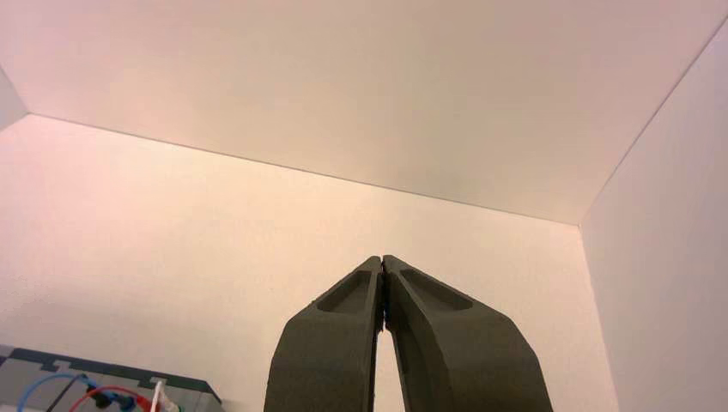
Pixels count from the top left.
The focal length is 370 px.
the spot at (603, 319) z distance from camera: 51cm.
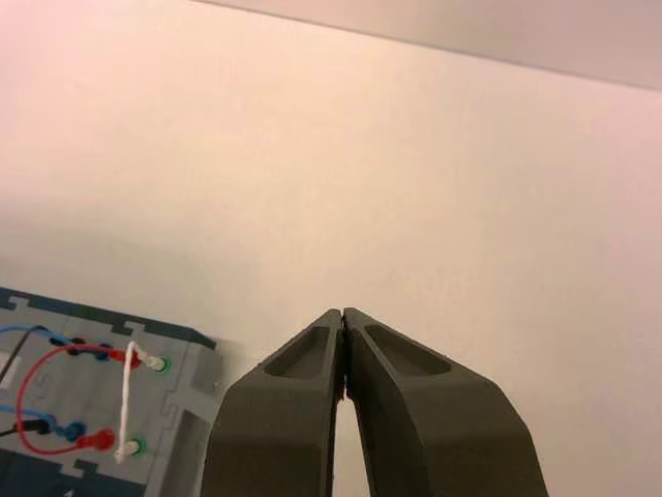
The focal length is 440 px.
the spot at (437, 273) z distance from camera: 43cm.
